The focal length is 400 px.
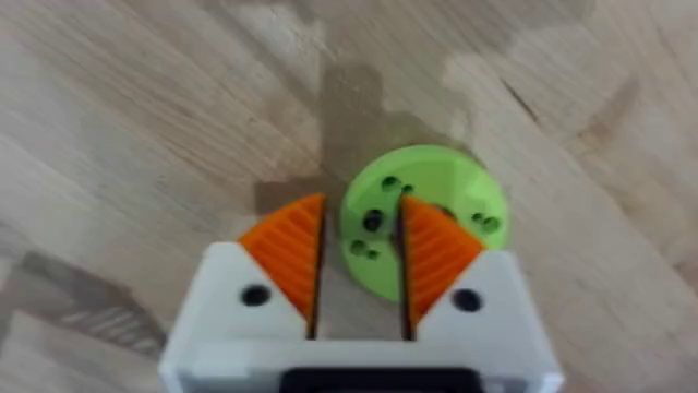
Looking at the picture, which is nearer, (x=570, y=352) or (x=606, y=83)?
(x=606, y=83)

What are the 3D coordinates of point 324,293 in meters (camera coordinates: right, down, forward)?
(-0.018, 0.061, 0.239)

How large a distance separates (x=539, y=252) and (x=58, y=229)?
270mm

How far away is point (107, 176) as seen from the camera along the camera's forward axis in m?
0.20

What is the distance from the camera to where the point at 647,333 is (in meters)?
0.27

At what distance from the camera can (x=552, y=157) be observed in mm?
212

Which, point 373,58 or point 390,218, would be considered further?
point 390,218

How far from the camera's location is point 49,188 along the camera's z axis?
8.08 inches

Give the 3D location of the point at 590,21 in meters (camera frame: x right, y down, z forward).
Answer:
(0.111, -0.079, 0.186)

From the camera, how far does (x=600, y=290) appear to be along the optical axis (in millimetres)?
250

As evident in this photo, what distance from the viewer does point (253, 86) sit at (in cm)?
19.0

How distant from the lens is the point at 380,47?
186 millimetres

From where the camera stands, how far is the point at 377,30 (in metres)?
0.18

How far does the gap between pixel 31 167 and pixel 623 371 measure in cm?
38.6

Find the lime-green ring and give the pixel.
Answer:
[438, 175]

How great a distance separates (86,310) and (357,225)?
0.17 meters

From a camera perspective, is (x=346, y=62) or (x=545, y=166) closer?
(x=346, y=62)
